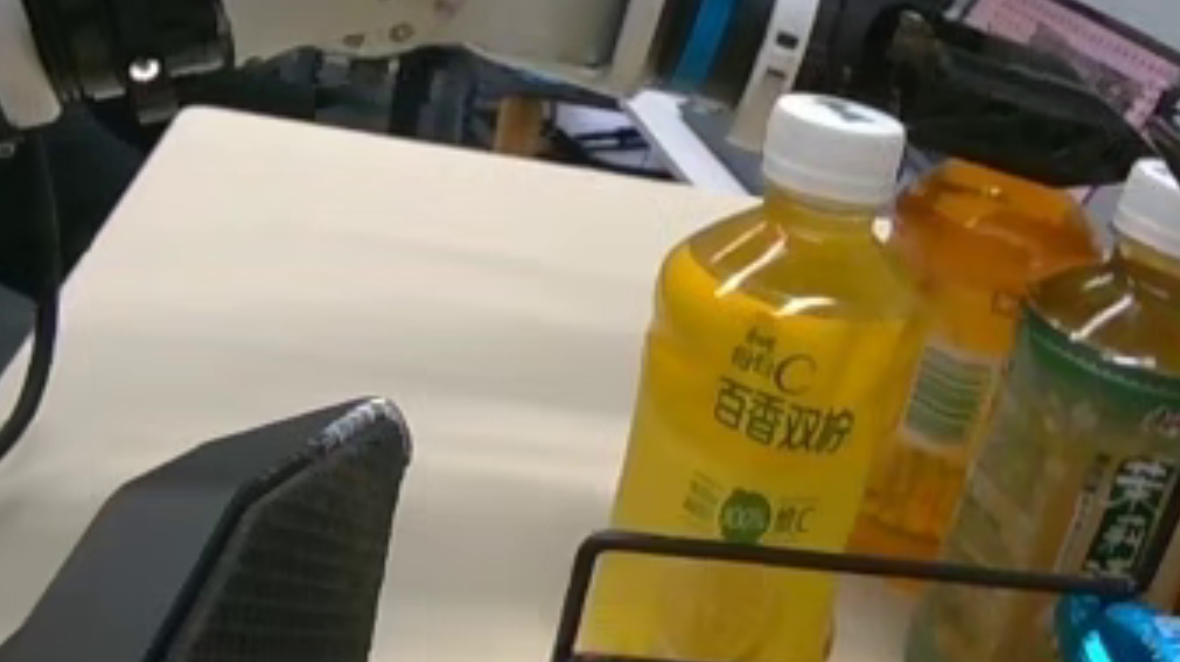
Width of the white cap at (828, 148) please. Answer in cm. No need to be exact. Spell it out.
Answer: Three centimetres.
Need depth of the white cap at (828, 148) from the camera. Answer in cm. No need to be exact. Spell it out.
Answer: Thirty centimetres.
